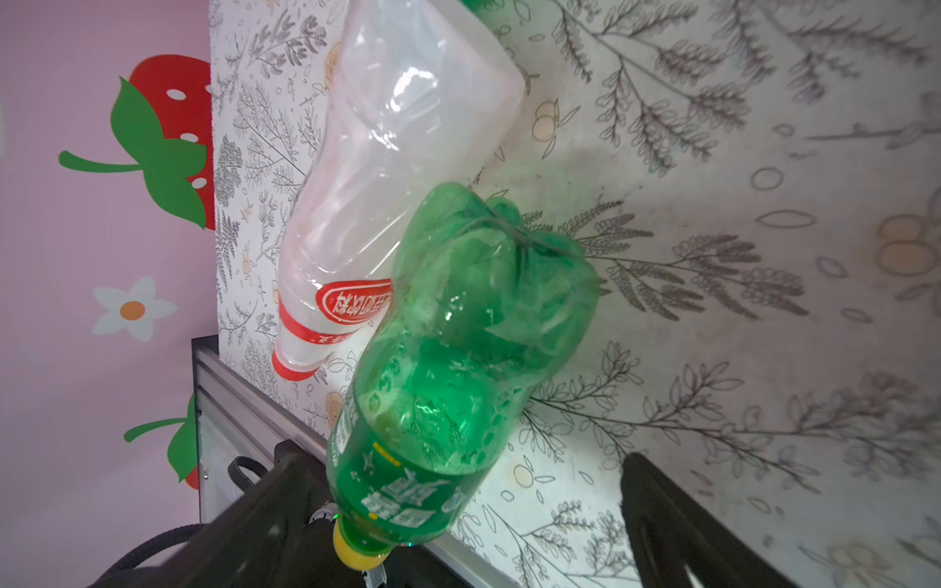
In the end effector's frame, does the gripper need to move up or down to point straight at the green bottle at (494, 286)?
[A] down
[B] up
B

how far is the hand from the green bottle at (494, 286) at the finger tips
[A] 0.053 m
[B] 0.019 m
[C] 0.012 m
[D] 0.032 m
A

